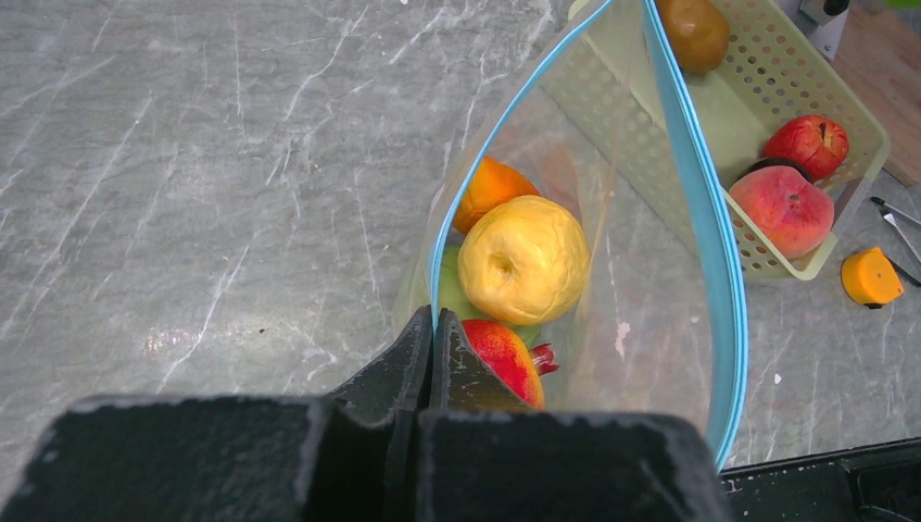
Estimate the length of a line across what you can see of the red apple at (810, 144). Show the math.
Real span ≈ 6.4 cm
Edges: (780, 129), (843, 161)
Span in pixels = sqrt((843 - 780)^2 + (161 - 129)^2) = 71 px
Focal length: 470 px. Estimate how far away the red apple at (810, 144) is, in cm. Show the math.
Depth = focal length * real span / span in pixels = 470 * 6.4 / 71 = 42.4 cm
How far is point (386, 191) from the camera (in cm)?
37.7
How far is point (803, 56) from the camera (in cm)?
44.3
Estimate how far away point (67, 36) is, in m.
0.333
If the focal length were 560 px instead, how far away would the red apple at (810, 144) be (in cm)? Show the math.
Depth = focal length * real span / span in pixels = 560 * 6.4 / 71 = 50.5 cm
